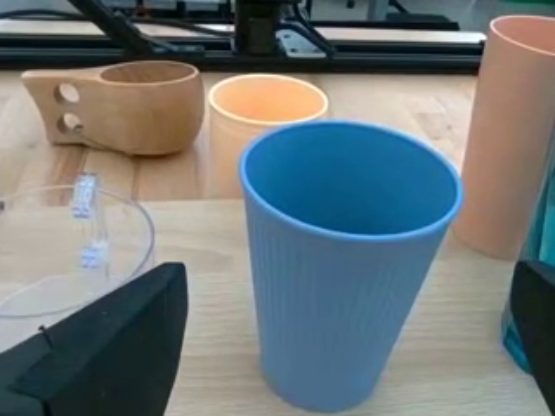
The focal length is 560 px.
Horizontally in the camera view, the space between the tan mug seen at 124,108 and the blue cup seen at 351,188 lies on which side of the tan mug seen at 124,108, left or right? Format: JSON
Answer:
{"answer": "right"}
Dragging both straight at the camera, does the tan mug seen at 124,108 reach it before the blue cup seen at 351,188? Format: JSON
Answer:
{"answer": "no"}
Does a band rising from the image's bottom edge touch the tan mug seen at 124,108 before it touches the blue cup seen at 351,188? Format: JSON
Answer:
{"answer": "no"}
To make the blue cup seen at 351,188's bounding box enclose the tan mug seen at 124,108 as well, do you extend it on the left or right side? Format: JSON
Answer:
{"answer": "left"}
